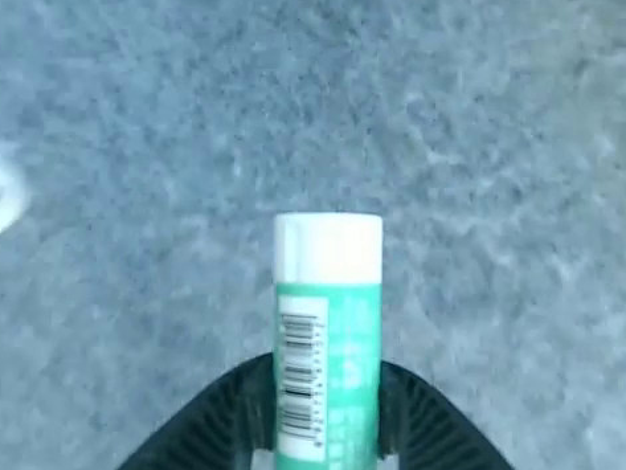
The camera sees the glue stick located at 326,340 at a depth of 112 millimetres.
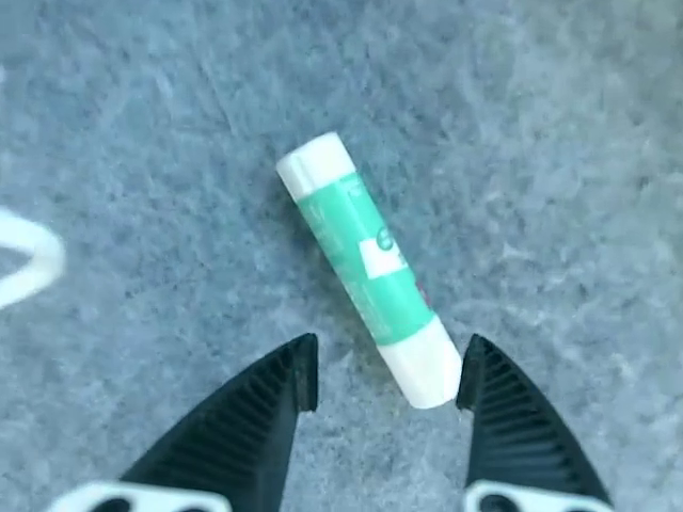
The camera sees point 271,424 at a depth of 96 millimetres.
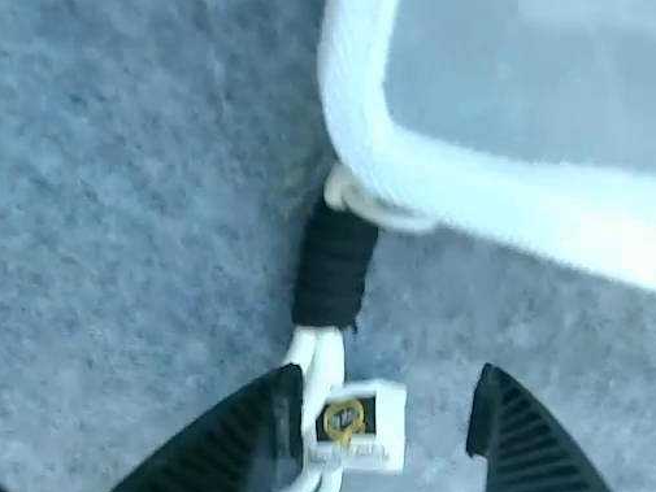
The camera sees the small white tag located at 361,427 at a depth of 153 millimetres.
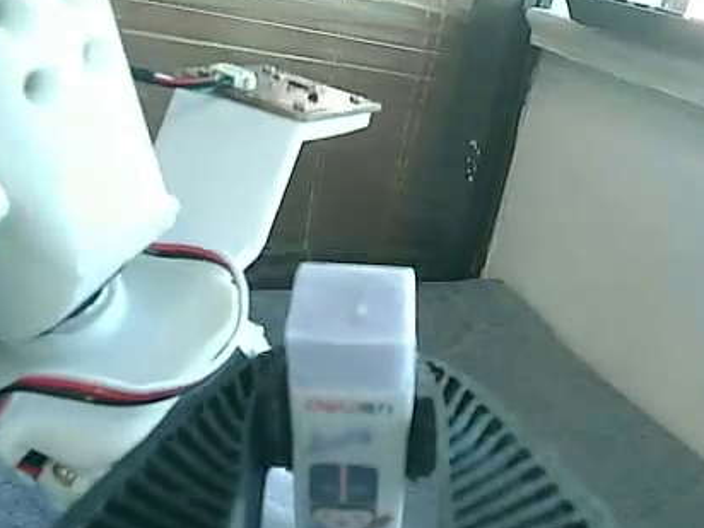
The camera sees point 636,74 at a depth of 588 millimetres.
